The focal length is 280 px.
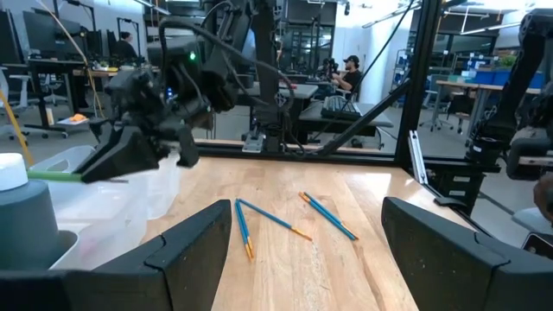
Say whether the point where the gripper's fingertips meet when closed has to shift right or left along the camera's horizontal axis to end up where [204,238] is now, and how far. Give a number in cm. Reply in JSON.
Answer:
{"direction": "left", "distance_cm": 3.1}

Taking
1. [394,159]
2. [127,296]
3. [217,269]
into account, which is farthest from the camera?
[394,159]

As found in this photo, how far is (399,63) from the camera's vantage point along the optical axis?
5217 mm

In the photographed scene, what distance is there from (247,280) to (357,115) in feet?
2.640

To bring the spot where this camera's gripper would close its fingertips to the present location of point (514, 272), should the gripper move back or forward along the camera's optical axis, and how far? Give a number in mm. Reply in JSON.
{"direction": "back", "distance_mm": 56}

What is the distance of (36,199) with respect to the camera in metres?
0.220

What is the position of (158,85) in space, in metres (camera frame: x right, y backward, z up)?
(-0.154, -0.357, 0.093)

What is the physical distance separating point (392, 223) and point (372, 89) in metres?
5.658

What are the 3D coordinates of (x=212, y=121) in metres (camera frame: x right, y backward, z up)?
(-0.111, -0.465, 0.061)

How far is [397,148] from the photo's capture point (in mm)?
772

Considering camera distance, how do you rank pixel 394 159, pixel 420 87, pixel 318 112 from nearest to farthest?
pixel 420 87 < pixel 394 159 < pixel 318 112

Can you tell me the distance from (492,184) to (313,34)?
3.371 m

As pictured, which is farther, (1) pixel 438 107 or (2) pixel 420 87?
(1) pixel 438 107

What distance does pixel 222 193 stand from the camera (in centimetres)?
55.4

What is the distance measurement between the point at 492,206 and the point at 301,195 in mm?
2741

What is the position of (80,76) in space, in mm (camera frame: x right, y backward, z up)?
(-2945, -4122, 1219)

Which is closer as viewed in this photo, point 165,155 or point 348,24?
point 165,155

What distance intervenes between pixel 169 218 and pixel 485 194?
3193 mm

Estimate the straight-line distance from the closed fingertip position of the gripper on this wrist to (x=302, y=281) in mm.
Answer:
267

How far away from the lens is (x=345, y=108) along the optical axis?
107.9cm

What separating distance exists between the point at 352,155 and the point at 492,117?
0.383 m

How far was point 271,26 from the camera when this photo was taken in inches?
23.51

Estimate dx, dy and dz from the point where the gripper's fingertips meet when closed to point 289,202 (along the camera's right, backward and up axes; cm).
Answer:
(1.0, -42.9, -6.6)

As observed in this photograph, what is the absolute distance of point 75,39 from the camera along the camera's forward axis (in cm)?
385.1

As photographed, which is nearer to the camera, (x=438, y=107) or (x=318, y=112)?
(x=318, y=112)

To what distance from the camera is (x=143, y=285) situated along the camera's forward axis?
0.169 ft

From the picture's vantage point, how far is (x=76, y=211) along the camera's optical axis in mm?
425
